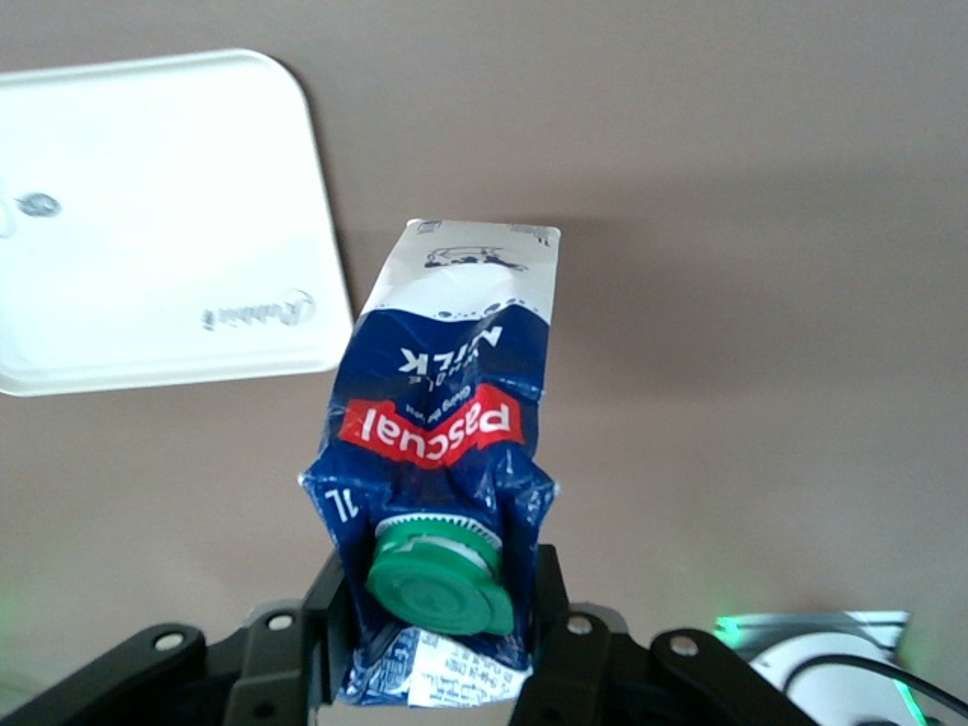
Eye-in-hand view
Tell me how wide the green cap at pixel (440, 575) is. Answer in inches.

Close to 1.2 inches.

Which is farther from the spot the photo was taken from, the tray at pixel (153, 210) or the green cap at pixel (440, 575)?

My answer is the tray.

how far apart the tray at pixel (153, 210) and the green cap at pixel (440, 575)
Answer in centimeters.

Just about 38.6 centimeters.

